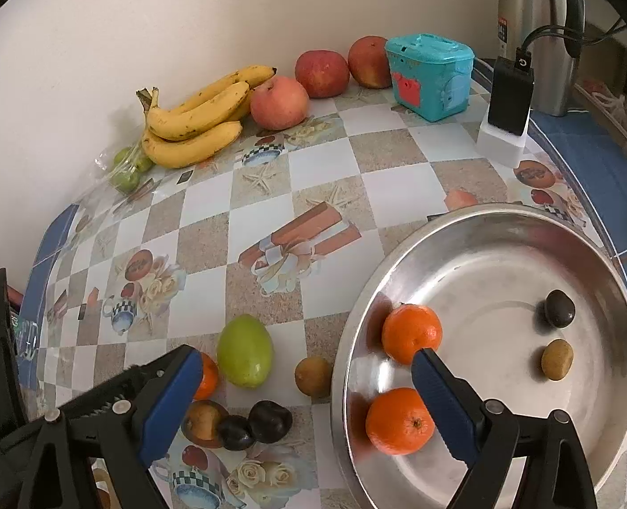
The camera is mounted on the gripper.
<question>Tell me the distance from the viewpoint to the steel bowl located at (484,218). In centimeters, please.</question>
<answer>16.0 cm.</answer>
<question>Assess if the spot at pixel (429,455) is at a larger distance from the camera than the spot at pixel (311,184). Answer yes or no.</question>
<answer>No.</answer>
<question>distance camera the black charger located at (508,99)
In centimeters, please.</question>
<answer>16.3 cm.</answer>
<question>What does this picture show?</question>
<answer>It shows gripper fingers over a checkered tabletop with assorted fruit and a large shiny metal pan.</answer>
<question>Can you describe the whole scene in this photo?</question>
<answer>A table with a patterned, checkered covering holds various fruits, including bananas and reddish round fruits near the wall, along with a teal lidded container. A large round metal pan on the right holds two orange fruits and two small oval items, one dark and one brown. Dark gripper fingers with blue pads reach in from the bottom of the view.</answer>
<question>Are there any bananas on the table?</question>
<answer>Yes, there is a bunch of yellow bananas near the wall.</answer>
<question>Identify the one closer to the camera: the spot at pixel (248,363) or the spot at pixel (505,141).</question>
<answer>The spot at pixel (248,363).</answer>
